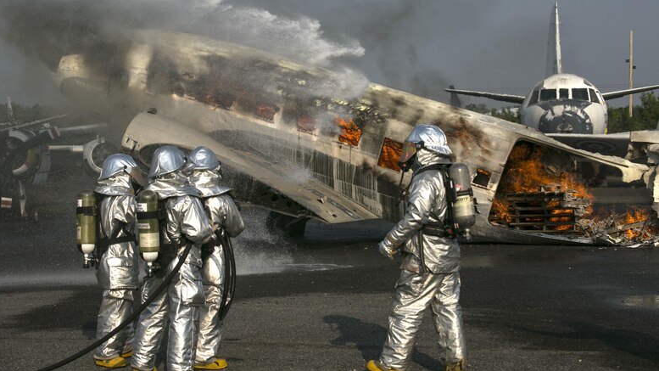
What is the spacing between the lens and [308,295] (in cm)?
1200

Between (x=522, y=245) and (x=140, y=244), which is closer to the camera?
(x=140, y=244)

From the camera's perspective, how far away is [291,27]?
18.8 metres

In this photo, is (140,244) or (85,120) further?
(85,120)

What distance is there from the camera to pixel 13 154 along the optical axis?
1044 inches

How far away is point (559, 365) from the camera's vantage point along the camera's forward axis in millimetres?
7943

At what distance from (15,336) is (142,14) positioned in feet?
37.4

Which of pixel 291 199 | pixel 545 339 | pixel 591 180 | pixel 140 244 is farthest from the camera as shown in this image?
pixel 591 180

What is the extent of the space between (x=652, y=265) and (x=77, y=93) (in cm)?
1328

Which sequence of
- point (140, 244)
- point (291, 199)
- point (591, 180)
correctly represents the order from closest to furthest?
point (140, 244), point (291, 199), point (591, 180)

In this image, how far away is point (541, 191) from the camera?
17.3 m

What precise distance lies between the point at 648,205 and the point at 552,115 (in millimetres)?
5431

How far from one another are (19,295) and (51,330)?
2886mm

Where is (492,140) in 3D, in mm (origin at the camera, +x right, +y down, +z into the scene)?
(3346, -924, 16439)

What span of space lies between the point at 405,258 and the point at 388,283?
5.46 m

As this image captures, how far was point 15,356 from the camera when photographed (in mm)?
8576

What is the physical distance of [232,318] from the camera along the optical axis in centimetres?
1042

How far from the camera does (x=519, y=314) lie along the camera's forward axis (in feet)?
34.5

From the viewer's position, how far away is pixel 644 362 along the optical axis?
8064 millimetres

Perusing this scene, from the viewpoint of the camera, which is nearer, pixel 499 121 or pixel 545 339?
pixel 545 339

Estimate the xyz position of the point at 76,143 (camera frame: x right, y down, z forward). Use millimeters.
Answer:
(-15197, -2499, 48086)

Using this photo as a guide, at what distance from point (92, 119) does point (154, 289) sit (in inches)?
542

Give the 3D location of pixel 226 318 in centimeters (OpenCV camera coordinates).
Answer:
(-135, 173, 1041)
